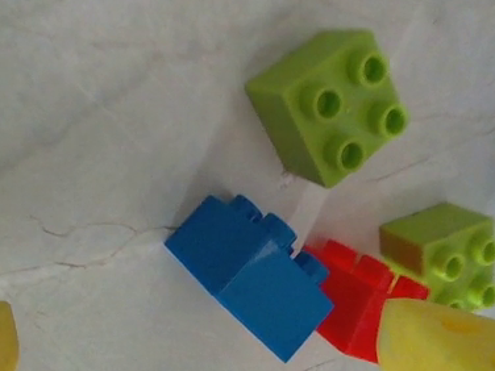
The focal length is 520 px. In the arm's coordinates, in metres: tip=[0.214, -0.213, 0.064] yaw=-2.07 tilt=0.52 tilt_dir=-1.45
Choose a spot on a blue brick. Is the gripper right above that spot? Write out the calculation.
Blue brick: pixel (246, 275)
Where the gripper would land: (116, 238)
Offset right in the picture ~ 0.020 m
Offset up in the picture ~ -0.002 m
Picture right, in the arm's axes = (cos(yaw), sin(yaw)) = (cos(-2.07), sin(-2.07)) = (-0.479, -0.878)
Picture up, in the arm's axes = (-sin(yaw), cos(yaw)) = (0.878, -0.479)
Move = offset right * picture right + offset up * picture up = 0.020 * (-0.479, -0.878) + (-0.002) * (0.878, -0.479) = (-0.011, -0.017) m
Goal = tip + move = (0.214, -0.213) + (-0.011, -0.017) = (0.203, -0.230) m
Length of the move = sqrt((-0.011)**2 + (-0.017)**2) = 0.02025 m
Lined up (within 0.02 m)? 0.02025 >= 0.02, so no
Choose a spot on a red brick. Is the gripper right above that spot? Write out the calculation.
Red brick: pixel (356, 300)
Where the gripper would land: (116, 238)
Offset right in the picture ~ 0.056 m
Offset up in the picture ~ -0.017 m
Picture right, in the arm's axes = (cos(yaw), sin(yaw)) = (cos(-2.07), sin(-2.07)) = (-0.479, -0.878)
Picture up, in the arm's axes = (-sin(yaw), cos(yaw)) = (0.878, -0.479)
Move = offset right * picture right + offset up * picture up = 0.056 * (-0.479, -0.878) + (-0.017) * (0.878, -0.479) = (-0.042, -0.041) m
Goal = tip + move = (0.214, -0.213) + (-0.042, -0.041) = (0.172, -0.254) m
Length of the move = sqrt((-0.042)**2 + (-0.041)**2) = 0.059 m
Lined up (within 0.02 m)? 0.059 >= 0.02, so no
